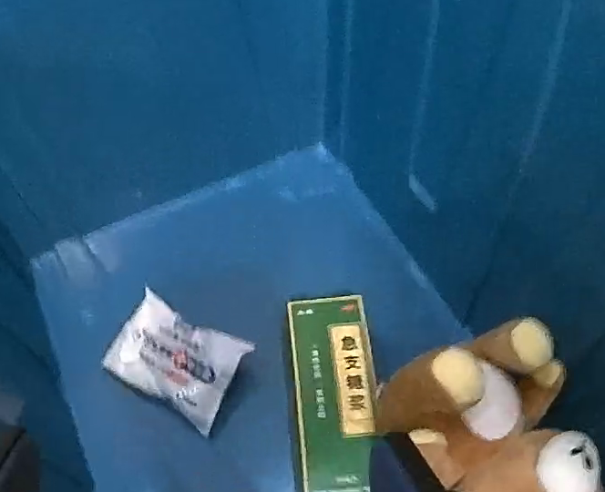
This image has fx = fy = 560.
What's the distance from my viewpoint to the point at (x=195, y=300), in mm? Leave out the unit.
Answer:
454
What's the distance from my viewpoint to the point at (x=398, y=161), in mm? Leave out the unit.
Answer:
457
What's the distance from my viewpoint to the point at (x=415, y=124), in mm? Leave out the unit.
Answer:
417
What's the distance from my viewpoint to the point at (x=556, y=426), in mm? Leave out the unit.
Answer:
358
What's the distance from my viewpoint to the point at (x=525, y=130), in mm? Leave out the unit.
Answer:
315
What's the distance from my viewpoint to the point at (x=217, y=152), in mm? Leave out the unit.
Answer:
507
